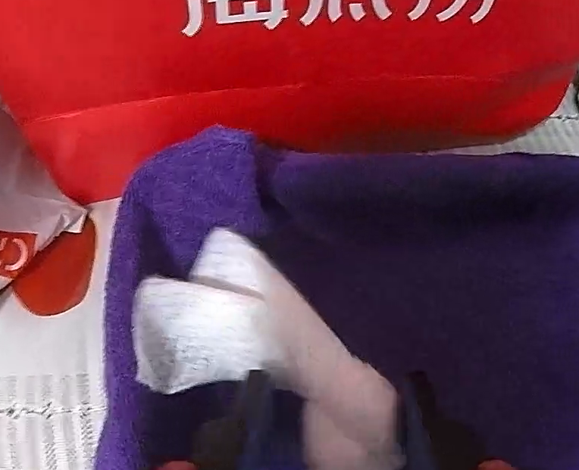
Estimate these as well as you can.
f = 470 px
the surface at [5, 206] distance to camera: 6.6 in.
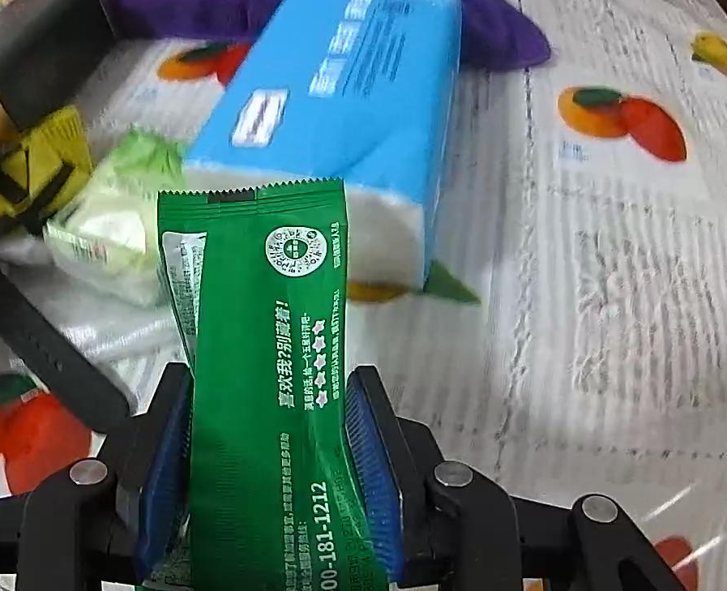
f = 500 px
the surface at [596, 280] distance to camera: 7.9 in.
